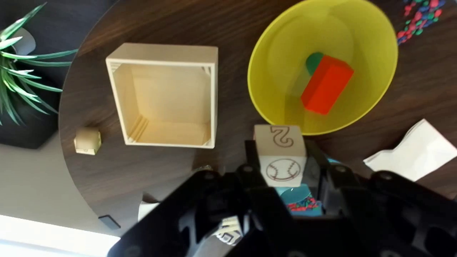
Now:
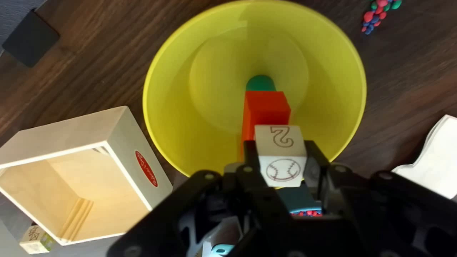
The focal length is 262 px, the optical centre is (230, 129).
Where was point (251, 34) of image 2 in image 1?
[326, 22]
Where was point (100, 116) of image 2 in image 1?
[198, 48]
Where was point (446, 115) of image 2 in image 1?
[423, 119]
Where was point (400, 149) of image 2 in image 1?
[386, 138]
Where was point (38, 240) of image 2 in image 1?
[91, 142]
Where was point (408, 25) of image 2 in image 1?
[420, 48]
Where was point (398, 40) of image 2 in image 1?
[412, 56]
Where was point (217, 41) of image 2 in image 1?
[303, 20]
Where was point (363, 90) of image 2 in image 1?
[392, 75]
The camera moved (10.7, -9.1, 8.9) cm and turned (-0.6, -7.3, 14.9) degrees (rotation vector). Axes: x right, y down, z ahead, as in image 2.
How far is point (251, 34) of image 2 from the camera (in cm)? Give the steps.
Same point in image 1: (326, 22)
Lens distortion: small
With the camera's turn undone = (326, 22) rotated by (0.6, 7.3, -14.9) degrees = (332, -13)
Parallax in x = 332 - 251 = 81 px
Pixels from centre = 332 - 230 = 102 px
Depth = (focal length * move right - pixels from centre * move ahead) / parallax = (262 * 10.7 - 102 * 8.9) / 81 = (2803.4 - 907.8) / 81 = 1895.6 / 81 = 23.4 cm
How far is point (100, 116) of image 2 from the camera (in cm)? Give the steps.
Same point in image 1: (198, 48)
Lens distortion: small
With the camera's turn undone = (198, 48) rotated by (0.6, 7.3, -14.9) degrees = (211, 53)
Parallax in x = 211 - 100 = 111 px
Pixels from centre = 211 - 230 = -19 px
Depth = (focal length * move right - pixels from centre * move ahead) / parallax = (262 * 10.7 - (-19) * 8.9) / 111 = (2803.4 - (-169.1)) / 111 = 2972.5 / 111 = 26.8 cm
